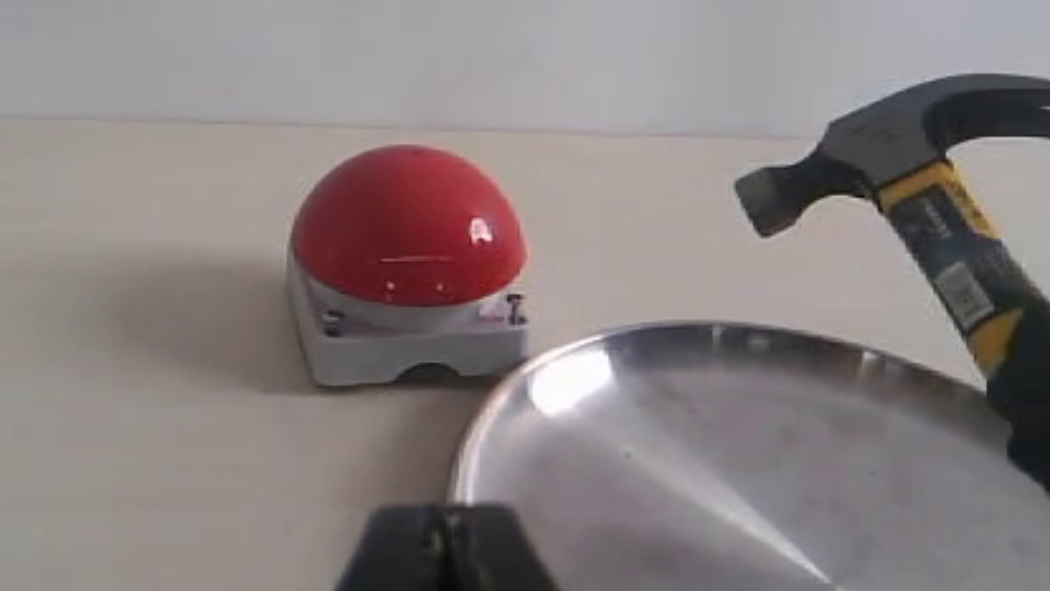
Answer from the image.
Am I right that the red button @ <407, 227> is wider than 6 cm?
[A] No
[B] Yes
[B] Yes
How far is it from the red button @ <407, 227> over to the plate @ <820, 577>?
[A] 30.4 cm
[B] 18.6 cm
[B] 18.6 cm
